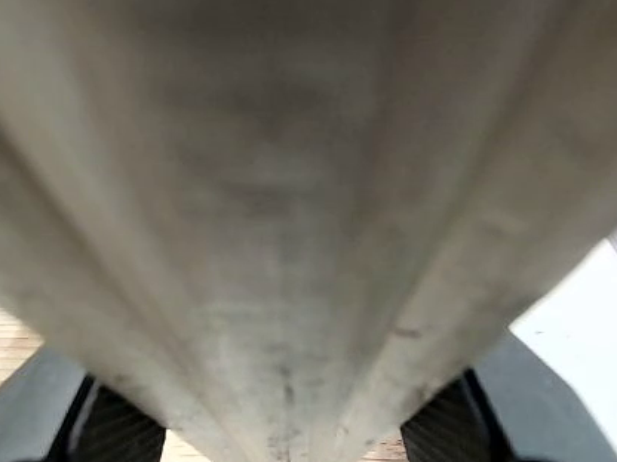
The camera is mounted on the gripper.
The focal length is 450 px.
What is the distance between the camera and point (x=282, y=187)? That's 4 centimetres.
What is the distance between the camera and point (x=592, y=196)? That's 4 centimetres.
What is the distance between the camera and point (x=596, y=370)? That's 25 centimetres.
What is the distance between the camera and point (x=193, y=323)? That's 5 centimetres.
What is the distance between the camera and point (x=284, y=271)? That's 5 centimetres.
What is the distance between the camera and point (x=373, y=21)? That's 3 centimetres.
